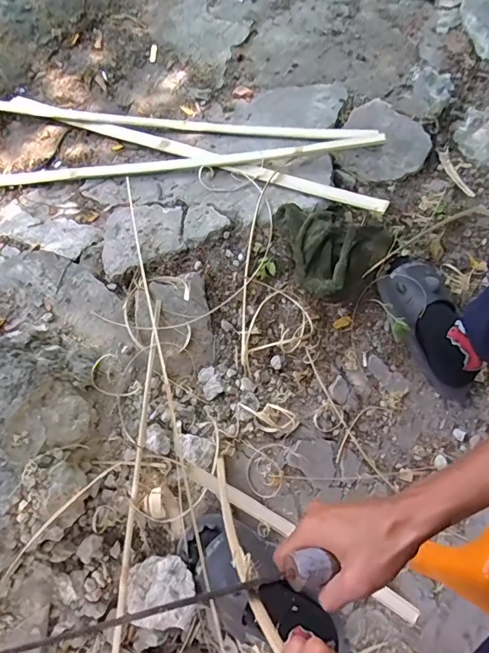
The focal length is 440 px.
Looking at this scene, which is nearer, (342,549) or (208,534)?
(342,549)

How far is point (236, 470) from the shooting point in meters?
0.771

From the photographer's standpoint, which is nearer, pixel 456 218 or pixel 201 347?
pixel 201 347

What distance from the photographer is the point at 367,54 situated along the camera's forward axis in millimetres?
1190

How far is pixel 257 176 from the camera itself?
0.952 meters

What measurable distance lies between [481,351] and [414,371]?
0.174 metres

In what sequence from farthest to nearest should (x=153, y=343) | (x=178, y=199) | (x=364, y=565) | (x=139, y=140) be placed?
(x=139, y=140)
(x=178, y=199)
(x=153, y=343)
(x=364, y=565)

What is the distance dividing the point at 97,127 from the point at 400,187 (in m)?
0.742

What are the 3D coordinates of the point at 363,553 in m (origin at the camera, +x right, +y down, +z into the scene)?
(0.104, 0.198, 0.385)

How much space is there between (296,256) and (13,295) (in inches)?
20.56

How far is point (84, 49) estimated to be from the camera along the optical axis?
1.229 meters

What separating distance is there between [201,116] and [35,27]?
54.6 cm

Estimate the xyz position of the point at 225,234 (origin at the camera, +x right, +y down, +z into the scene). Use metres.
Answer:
(-0.037, -0.184, 0.881)

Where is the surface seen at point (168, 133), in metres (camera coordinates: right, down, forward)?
(-0.184, -0.466, 1.069)

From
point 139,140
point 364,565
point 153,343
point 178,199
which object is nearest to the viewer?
point 364,565

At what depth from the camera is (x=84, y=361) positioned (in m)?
0.763

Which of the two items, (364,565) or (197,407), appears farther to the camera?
(197,407)

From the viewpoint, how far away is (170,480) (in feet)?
2.443

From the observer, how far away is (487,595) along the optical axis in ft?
1.909

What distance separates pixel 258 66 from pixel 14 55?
65.3 centimetres

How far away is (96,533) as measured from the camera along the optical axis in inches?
28.47

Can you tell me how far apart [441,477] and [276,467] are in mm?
409

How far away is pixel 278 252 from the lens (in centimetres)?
87.0
